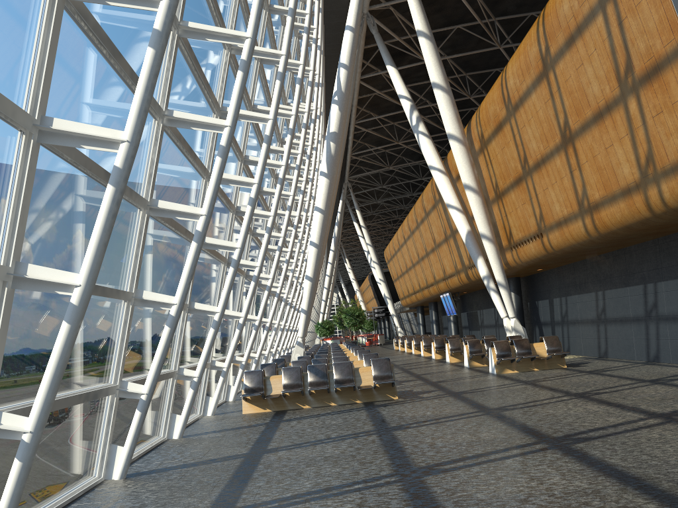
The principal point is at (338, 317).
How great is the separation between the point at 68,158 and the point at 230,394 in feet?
34.8

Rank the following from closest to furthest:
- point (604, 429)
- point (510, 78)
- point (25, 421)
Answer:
point (25, 421), point (604, 429), point (510, 78)

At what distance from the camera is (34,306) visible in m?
4.89

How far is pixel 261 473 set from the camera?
21.6 ft

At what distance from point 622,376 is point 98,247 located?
37.6 ft

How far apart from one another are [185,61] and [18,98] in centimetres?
406

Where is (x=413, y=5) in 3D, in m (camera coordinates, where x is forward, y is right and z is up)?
(18.12, 2.31, 9.68)

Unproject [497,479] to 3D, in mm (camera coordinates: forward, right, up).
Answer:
(5421, 1473, -1505)

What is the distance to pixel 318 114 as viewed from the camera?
68.0 feet

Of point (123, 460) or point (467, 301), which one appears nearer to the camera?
point (123, 460)

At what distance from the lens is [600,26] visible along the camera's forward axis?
10593 mm

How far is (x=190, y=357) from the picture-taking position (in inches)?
425

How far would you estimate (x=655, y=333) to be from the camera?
14.5 meters

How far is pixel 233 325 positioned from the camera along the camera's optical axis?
15.0 metres

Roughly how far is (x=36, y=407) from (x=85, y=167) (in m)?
2.23

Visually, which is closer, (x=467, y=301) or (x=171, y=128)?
(x=171, y=128)

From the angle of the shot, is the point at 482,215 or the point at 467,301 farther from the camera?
the point at 467,301

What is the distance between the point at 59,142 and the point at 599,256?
16.0 meters

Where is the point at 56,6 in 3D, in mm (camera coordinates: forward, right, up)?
(4368, -2113, 2330)

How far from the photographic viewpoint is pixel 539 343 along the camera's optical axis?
51.7 feet

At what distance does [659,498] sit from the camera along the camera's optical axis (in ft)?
14.6

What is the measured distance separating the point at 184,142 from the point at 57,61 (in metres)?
3.46

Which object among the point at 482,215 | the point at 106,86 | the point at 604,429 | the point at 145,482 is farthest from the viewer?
the point at 482,215
